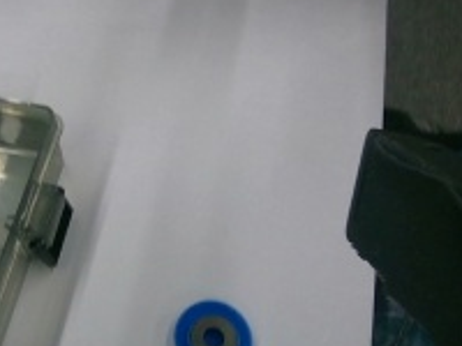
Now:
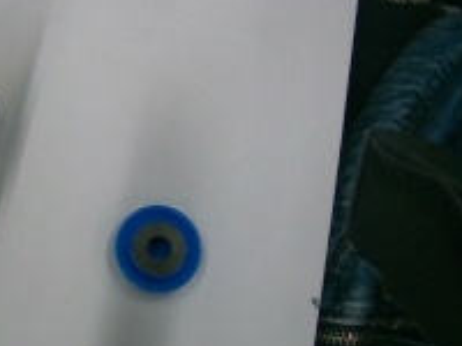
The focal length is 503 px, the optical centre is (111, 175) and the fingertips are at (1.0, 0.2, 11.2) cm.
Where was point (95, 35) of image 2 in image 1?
[157, 157]
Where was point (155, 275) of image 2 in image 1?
out of view
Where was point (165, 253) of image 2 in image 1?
[219, 343]
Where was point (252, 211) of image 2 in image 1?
[299, 309]
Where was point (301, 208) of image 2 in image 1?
[344, 309]
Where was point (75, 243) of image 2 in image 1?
[138, 331]
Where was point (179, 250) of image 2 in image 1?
[231, 341]
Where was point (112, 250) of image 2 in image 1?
[171, 339]
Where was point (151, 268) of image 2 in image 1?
out of view
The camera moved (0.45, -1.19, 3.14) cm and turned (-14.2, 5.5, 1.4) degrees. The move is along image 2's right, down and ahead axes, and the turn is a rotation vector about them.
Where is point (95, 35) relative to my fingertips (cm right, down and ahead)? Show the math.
Same point in image 1: (157, 157)
Lens distortion: small
With the camera's turn undone = (157, 157) rotated by (14.2, -5.5, -1.4) degrees = (107, 28)
Shift in x = 107 - 95 = 12 px
Pixels from centre = 107 - 111 = -4 px
Depth = (focal length * move right - pixels from centre * move ahead) / shift = (503 * 0.45 - (-4) * 3.14) / 12 = (226.35 - (-12.56)) / 12 = 238.91 / 12 = 19.9 cm
Right of the camera = (x - centre x) * depth / focal length = (95 - 111) * 19.9 / 503 = -0.6 cm
Down from the camera = (y - centre y) * depth / focal length = (35 - 175) * 19.9 / 503 = -5.5 cm
From the fingertips = (right, down, depth) - fingertips = (-0.6, -5.5, 19.9) - (1.0, 0.2, 11.2) = (-1.6, -5.7, 8.7) cm
Is that point where the fingertips would close? no
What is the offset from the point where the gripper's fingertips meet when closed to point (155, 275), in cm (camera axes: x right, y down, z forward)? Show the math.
Same point in image 1: out of view, so can't triangulate
Depth ~ 16.7 cm
Right of the camera = (x - centre x) * depth / focal length = (155 - 111) * 16.7 / 503 = 1.5 cm
Down from the camera = (y - centre y) * depth / focal length = (275 - 175) * 16.7 / 503 = 3.3 cm
From the fingertips = (right, down, depth) - fingertips = (1.5, 3.3, 16.7) - (1.0, 0.2, 11.2) = (0.5, 3.1, 5.5) cm
Is that point where the fingertips would close? no
